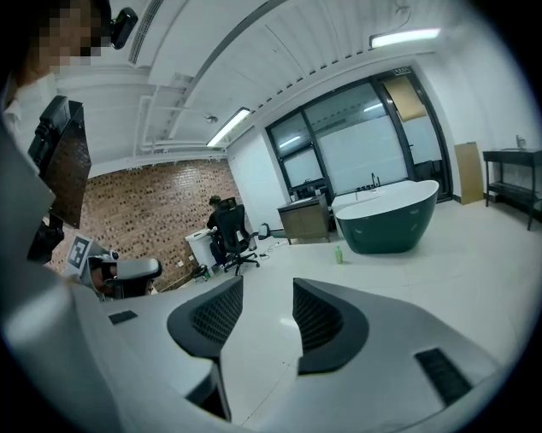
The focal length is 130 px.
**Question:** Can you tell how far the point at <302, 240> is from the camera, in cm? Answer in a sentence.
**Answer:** The point at <302, 240> has a depth from the camera of 241 cm.

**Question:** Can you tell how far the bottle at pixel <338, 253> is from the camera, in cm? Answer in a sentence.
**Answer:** The bottle at pixel <338, 253> has a depth from the camera of 136 cm.

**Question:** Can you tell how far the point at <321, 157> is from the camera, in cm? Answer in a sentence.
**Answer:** The point at <321, 157> has a depth from the camera of 237 cm.

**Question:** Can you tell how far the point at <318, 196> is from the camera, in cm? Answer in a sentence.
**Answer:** The point at <318, 196> has a depth from the camera of 199 cm.

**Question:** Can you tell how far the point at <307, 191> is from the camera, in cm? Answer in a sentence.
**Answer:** The point at <307, 191> has a depth from the camera of 282 cm.

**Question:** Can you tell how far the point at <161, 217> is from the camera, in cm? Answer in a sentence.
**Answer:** The point at <161, 217> has a depth from the camera of 192 cm.

